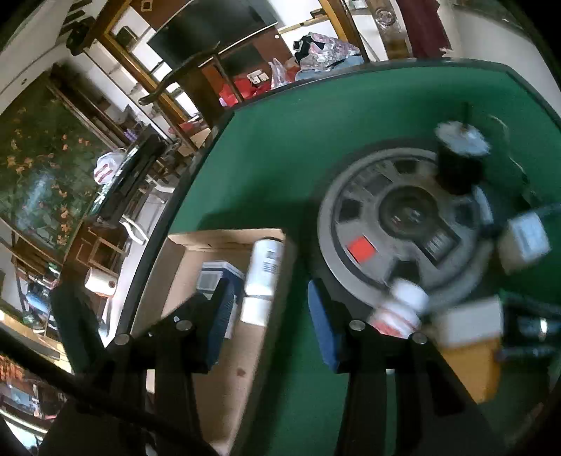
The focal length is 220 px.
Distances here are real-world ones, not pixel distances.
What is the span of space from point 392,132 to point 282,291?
9.38 inches

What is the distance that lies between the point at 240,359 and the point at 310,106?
0.414m

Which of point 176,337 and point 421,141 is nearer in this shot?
point 176,337

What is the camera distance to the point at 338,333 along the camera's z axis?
0.242ft

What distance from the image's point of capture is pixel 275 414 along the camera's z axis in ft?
0.449

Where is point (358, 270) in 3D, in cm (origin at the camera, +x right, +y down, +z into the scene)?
(7.6, 3.3, 17.2)

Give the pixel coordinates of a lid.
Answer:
(461, 138)

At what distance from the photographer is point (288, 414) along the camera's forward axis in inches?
5.23

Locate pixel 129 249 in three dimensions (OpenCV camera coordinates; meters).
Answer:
(-1.626, 0.211, 2.115)

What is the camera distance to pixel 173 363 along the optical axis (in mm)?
55

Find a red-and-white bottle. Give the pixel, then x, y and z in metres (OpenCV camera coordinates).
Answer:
[400,309], at (0.094, 0.056, 0.128)

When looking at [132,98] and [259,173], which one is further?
[132,98]

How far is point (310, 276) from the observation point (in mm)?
194

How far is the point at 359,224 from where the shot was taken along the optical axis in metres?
0.193

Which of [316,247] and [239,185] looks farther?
[239,185]

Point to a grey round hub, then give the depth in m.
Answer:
(403, 218), 0.172 m

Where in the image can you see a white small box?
(524, 239)

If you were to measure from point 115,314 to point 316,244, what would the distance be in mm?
2323

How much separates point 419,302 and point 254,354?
15.0 cm

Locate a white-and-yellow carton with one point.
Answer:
(470, 344)

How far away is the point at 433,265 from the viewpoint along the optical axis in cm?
13.8

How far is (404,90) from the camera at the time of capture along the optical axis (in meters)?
0.256
